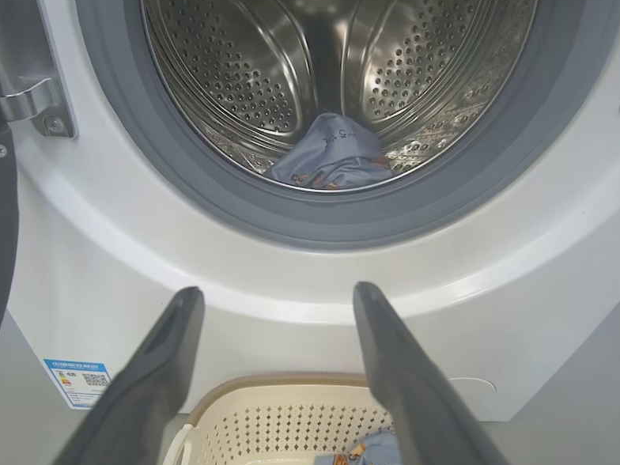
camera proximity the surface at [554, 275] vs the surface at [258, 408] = The surface at [554, 275]
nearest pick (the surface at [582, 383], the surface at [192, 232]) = The surface at [192, 232]
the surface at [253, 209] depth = 31.4 centimetres
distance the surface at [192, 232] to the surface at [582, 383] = 63.6 centimetres
